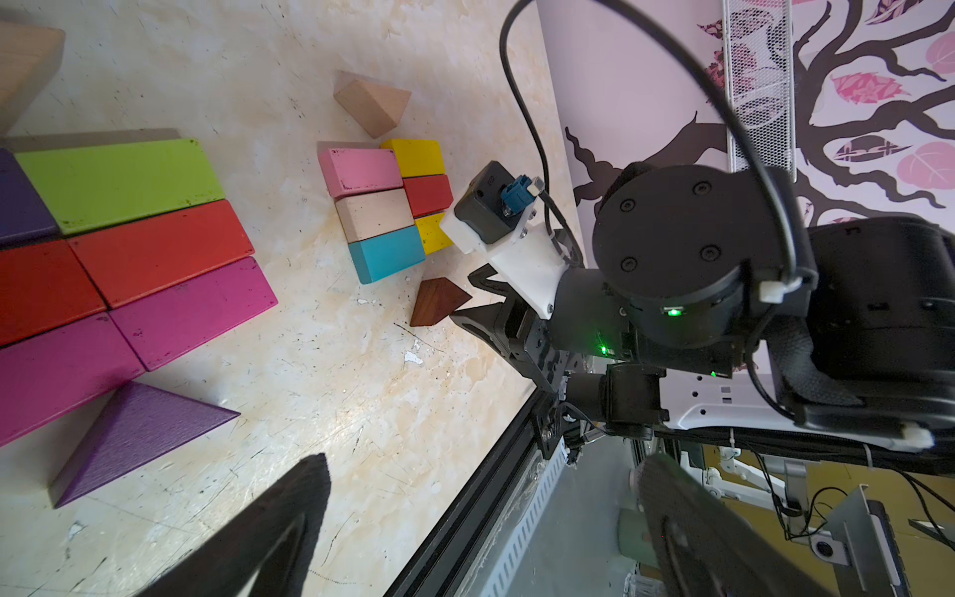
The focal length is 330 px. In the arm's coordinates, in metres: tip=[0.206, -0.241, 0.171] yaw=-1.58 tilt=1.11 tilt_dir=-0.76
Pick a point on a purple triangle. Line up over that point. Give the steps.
Purple triangle: pixel (150, 419)
Going straight down, the gripper lands at: (250, 428)
Error right in the image ~ -0.048 m
Error up in the image ~ 0.011 m
Image right, in the arm's axes = (cos(yaw), sin(yaw)) = (cos(-1.58), sin(-1.58)) = (-0.009, -1.000)
Image up, in the arm's axes = (-sin(yaw), cos(yaw)) = (1.000, -0.009)
Move = error right * image right + error up * image up = -0.048 * (-0.009, -1.000) + 0.011 * (1.000, -0.009) = (0.011, 0.048) m
Goal = tip + move = (0.206, -0.241) + (0.011, 0.048) = (0.217, -0.193) m
Distance to move = sqrt(0.011**2 + 0.048**2) = 0.049 m
Lined up to begin with (within 0.02 m)? 0.049 >= 0.02, so no
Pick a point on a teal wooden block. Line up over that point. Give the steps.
Teal wooden block: pixel (386, 253)
Going straight down, the gripper lands at: (250, 428)
Error right in the image ~ 0.069 m
Error up in the image ~ 0.112 m
Image right, in the arm's axes = (cos(yaw), sin(yaw)) = (cos(-1.58), sin(-1.58)) = (-0.009, -1.000)
Image up, in the arm's axes = (-sin(yaw), cos(yaw)) = (1.000, -0.009)
Move = error right * image right + error up * image up = 0.069 * (-0.009, -1.000) + 0.112 * (1.000, -0.009) = (0.111, -0.070) m
Goal = tip + move = (0.206, -0.241) + (0.111, -0.070) = (0.317, -0.311) m
Distance to move = sqrt(0.111**2 + (-0.070)**2) = 0.131 m
Lined up to begin with (within 0.02 m)? 0.131 >= 0.02, so no
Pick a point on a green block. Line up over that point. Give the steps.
Green block: pixel (107, 185)
Going straight down, the gripper lands at: (250, 428)
Error right in the image ~ -0.076 m
Error up in the image ~ 0.099 m
Image right, in the arm's axes = (cos(yaw), sin(yaw)) = (cos(-1.58), sin(-1.58)) = (-0.009, -1.000)
Image up, in the arm's axes = (-sin(yaw), cos(yaw)) = (1.000, -0.009)
Move = error right * image right + error up * image up = -0.076 * (-0.009, -1.000) + 0.099 * (1.000, -0.009) = (0.100, 0.075) m
Goal = tip + move = (0.206, -0.241) + (0.100, 0.075) = (0.306, -0.166) m
Distance to move = sqrt(0.100**2 + 0.075**2) = 0.125 m
Lined up to begin with (within 0.02 m)? 0.125 >= 0.02, so no
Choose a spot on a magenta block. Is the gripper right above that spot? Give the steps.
Magenta block: pixel (170, 322)
Going straight down, the gripper lands at: (250, 428)
Error right in the image ~ -0.046 m
Error up in the image ~ 0.049 m
Image right, in the arm's axes = (cos(yaw), sin(yaw)) = (cos(-1.58), sin(-1.58)) = (-0.009, -1.000)
Image up, in the arm's axes = (-sin(yaw), cos(yaw)) = (1.000, -0.009)
Move = error right * image right + error up * image up = -0.046 * (-0.009, -1.000) + 0.049 * (1.000, -0.009) = (0.049, 0.046) m
Goal = tip + move = (0.206, -0.241) + (0.049, 0.046) = (0.255, -0.195) m
Distance to move = sqrt(0.049**2 + 0.046**2) = 0.067 m
Lined up (within 0.02 m)? 0.067 >= 0.02, so no
